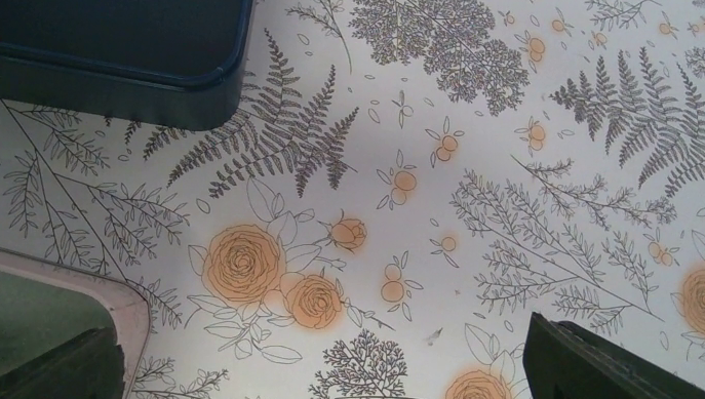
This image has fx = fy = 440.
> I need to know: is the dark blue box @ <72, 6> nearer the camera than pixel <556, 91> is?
Yes.
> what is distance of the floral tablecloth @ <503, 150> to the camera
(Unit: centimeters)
27.2cm.
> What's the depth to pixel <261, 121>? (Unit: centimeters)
23.5cm.
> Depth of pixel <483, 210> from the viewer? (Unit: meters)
0.261m.
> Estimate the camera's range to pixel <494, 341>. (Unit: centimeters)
24.9cm.
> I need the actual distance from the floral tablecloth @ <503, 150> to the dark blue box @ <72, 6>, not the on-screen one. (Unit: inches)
9.9in.
